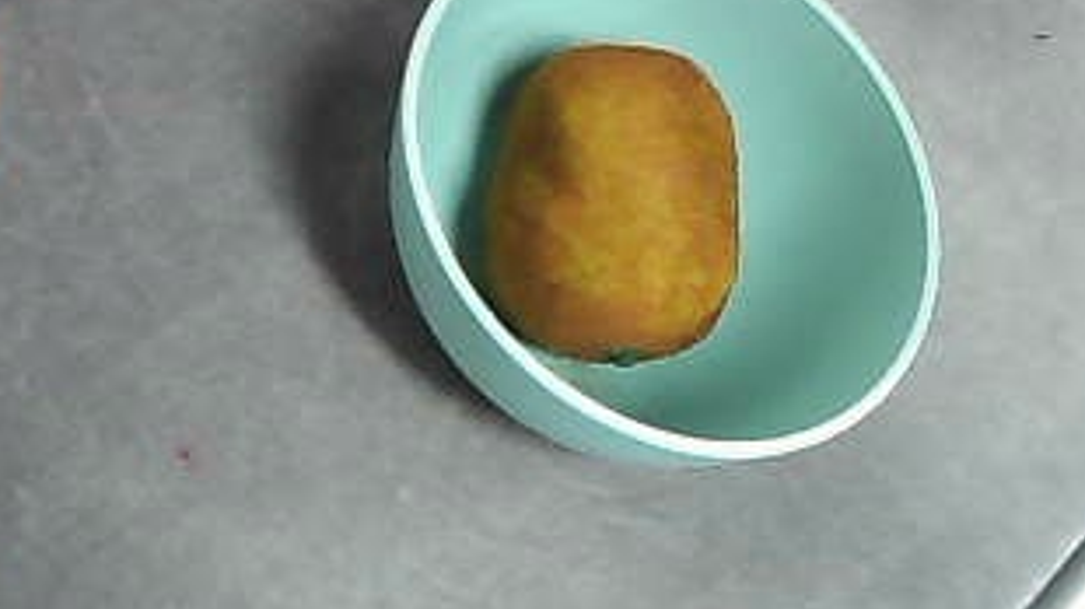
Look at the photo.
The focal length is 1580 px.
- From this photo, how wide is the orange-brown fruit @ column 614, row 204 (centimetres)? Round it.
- 5 centimetres.
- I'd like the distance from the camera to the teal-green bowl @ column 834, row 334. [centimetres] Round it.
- 34 centimetres.
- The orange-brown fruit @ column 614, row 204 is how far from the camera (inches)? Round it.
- 13 inches.
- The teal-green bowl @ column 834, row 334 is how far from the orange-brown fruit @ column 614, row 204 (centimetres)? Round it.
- 6 centimetres.
